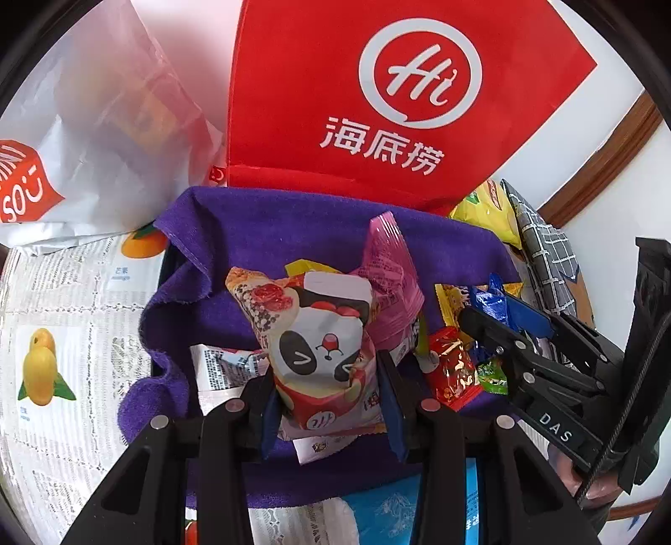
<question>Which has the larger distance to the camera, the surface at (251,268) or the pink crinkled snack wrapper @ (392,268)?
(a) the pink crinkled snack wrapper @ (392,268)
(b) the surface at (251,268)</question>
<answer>(b) the surface at (251,268)</answer>
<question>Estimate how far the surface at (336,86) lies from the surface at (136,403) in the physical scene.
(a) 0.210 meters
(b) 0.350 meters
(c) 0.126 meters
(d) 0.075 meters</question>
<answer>(a) 0.210 meters</answer>
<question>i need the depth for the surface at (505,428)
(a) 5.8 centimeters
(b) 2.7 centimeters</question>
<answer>(a) 5.8 centimeters</answer>
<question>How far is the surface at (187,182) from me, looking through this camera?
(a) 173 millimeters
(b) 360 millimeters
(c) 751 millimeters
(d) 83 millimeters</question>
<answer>(a) 173 millimeters</answer>
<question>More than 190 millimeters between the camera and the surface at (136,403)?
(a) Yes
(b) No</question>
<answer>(b) No</answer>
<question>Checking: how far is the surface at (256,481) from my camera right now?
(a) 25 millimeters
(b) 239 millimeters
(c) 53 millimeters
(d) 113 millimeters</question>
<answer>(d) 113 millimeters</answer>
